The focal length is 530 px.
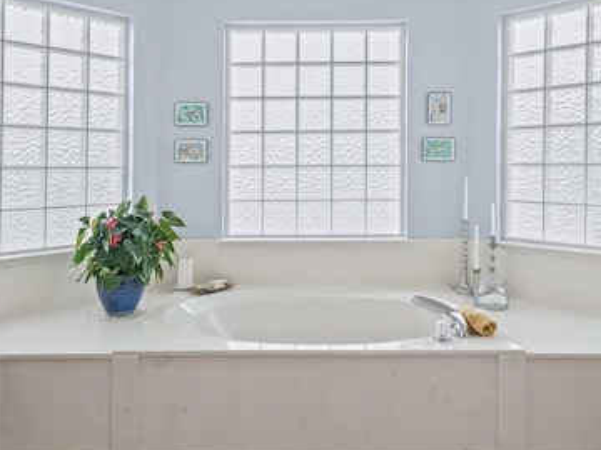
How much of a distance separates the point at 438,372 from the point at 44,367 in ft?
5.10

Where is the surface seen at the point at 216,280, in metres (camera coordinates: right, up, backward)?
(-0.49, -0.31, -3.09)

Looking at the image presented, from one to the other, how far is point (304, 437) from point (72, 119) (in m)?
2.02

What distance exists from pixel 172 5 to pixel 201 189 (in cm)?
111

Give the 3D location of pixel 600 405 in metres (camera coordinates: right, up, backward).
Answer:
(1.19, -0.70, -2.22)

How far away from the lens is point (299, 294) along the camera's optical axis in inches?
118

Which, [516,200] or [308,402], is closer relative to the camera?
[308,402]

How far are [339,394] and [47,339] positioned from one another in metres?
1.25

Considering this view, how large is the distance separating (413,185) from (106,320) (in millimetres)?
1831

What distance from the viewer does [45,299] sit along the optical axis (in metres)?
2.77

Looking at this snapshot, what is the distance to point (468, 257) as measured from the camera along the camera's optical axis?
3.12m

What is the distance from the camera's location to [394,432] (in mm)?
2199

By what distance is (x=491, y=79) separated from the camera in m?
3.01

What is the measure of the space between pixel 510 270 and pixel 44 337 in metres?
2.42

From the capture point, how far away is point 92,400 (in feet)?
7.11

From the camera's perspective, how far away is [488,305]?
2787 mm

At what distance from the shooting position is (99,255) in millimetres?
2568

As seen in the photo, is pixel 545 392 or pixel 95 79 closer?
pixel 545 392

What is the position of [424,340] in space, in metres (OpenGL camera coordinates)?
(0.51, -0.47, -2.27)

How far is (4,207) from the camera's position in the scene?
268 centimetres

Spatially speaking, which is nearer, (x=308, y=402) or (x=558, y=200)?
(x=308, y=402)
